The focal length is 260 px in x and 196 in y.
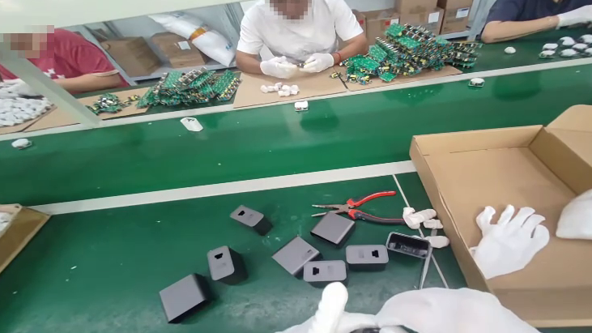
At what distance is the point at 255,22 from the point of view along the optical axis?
3.272 ft

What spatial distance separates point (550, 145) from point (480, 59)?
1.995 feet

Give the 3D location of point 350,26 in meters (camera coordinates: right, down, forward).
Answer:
(0.218, -0.729, 0.974)

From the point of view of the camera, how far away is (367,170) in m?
0.555

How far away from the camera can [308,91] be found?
0.864 meters

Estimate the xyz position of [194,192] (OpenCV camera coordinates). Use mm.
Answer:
(-222, 74, 605)

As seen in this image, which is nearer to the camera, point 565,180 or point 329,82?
point 565,180

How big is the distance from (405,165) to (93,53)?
1428 mm

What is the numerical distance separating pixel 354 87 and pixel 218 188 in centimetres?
59.5

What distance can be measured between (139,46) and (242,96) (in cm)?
252.8

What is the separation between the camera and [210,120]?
3.451 ft

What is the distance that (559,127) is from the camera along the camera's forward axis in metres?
0.435

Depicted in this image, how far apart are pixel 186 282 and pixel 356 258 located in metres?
0.254

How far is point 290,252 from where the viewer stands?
1.321 feet

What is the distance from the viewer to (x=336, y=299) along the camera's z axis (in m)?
0.179

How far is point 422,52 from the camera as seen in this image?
76.3cm

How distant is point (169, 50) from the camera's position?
2.871 m

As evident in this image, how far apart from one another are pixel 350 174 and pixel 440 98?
734 millimetres

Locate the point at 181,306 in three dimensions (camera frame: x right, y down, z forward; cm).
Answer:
(-15.4, 25.3, 37.9)

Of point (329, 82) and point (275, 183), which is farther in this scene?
point (329, 82)
